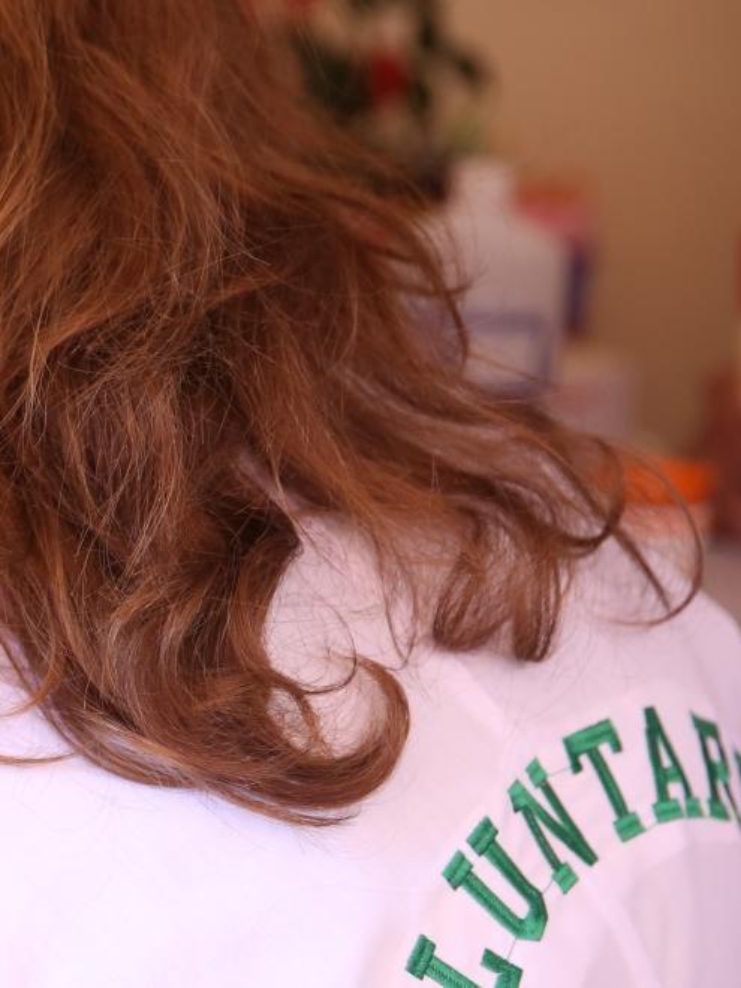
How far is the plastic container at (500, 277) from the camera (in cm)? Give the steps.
Opposite edges: (474, 158), (541, 394)
Physical size ≈ 8.9 cm
Apparent size = sqrt((541 - 474)^2 + (394 - 158)^2) = 245 px
Focal length ≈ 6250 px
Distance from the camera = focal length * physical size / apparent size = 6250 * 8.9 / 245 = 227.0 cm
